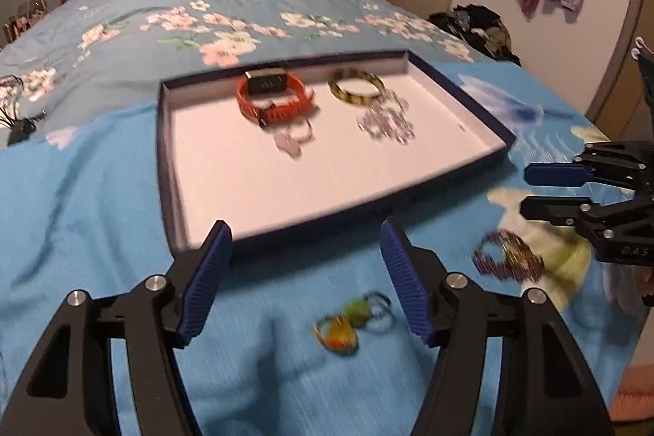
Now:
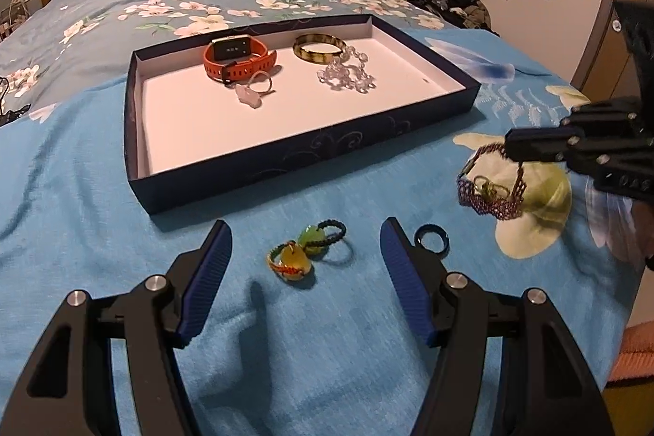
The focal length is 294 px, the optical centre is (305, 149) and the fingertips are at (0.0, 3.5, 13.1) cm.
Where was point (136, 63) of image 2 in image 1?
[164, 93]
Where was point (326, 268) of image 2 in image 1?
[369, 338]
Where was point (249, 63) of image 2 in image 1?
[287, 105]
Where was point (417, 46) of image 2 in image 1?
[453, 89]
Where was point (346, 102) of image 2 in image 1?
[387, 154]
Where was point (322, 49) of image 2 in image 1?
[359, 89]
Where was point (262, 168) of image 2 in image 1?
[306, 228]
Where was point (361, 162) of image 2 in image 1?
[402, 222]
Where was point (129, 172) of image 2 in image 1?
[168, 235]
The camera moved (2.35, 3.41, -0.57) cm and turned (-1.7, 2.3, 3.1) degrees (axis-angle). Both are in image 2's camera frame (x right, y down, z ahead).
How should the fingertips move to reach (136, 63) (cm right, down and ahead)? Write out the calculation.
Match in image 1: (164, 93)
Lens distortion: too large to triangulate
Depth by eye ≈ 25.6 cm
Right of the camera ≈ -17.3 cm
Down from the camera ≈ -8.9 cm
Offset = (right, down, depth) - fingertips = (-17.3, -8.9, 25.6) - (0.0, 3.5, 13.1) = (-17.3, -12.4, 12.5) cm
Between the fingers? no
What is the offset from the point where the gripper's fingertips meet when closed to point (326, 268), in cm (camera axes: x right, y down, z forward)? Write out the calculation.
Match in image 1: (369, 338)
Lens distortion: too large to triangulate
Depth by eye ≈ 14.3 cm
Right of the camera ≈ 1.1 cm
Down from the camera ≈ 6.2 cm
Offset = (right, down, depth) - fingertips = (1.1, 6.2, 14.3) - (0.0, 3.5, 13.1) = (1.1, 2.7, 1.2) cm
Between the fingers? no
